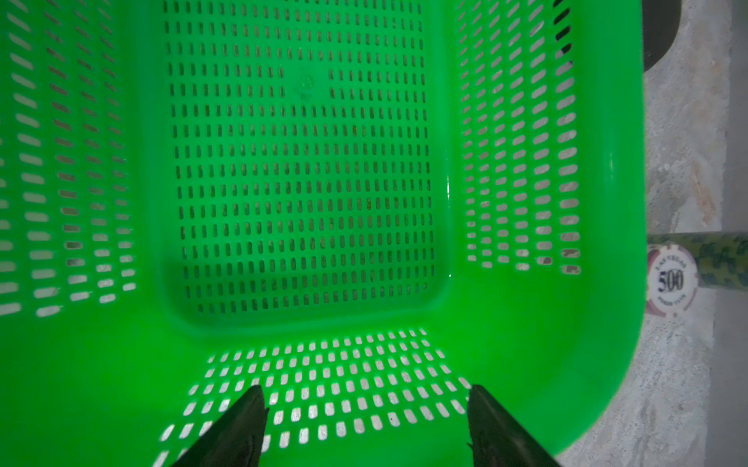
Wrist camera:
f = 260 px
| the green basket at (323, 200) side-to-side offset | Left 2.8 centimeters. |
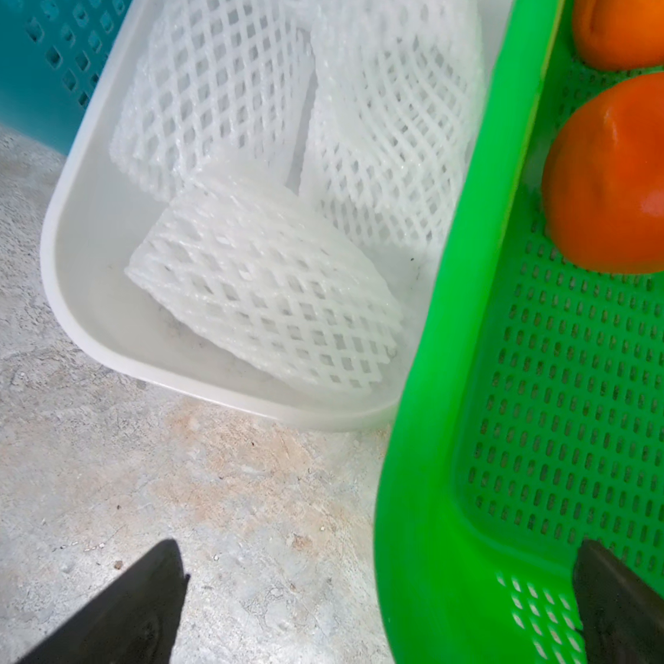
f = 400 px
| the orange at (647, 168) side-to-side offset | Right 10.4 centimeters. |
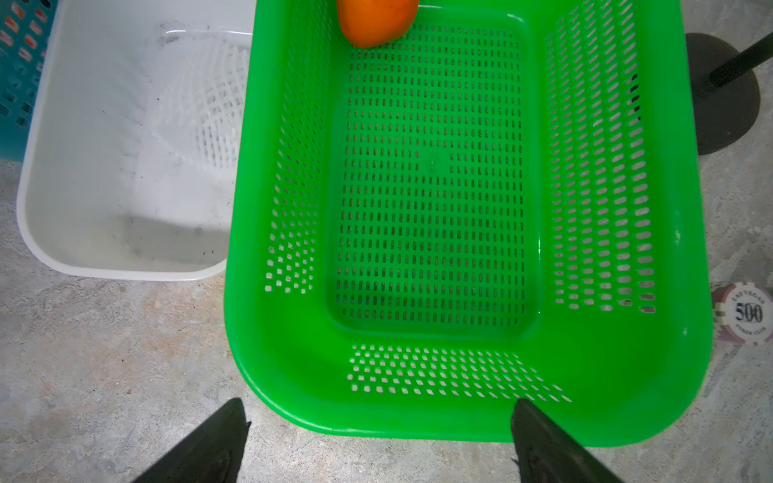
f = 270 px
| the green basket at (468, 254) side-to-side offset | Right 8.2 centimeters. |
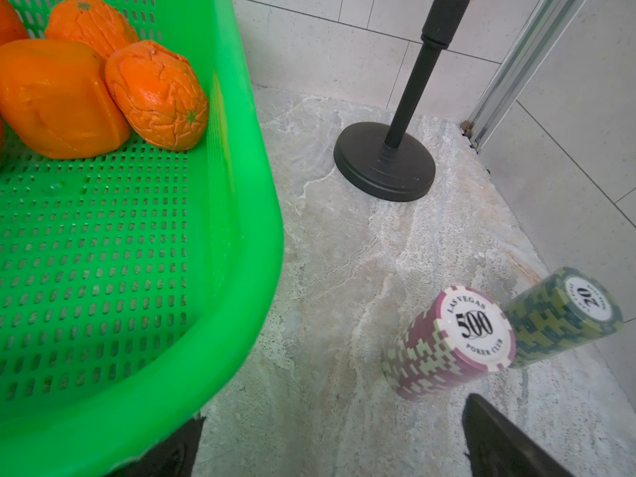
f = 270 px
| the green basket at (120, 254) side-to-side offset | Left 14.0 centimeters. |
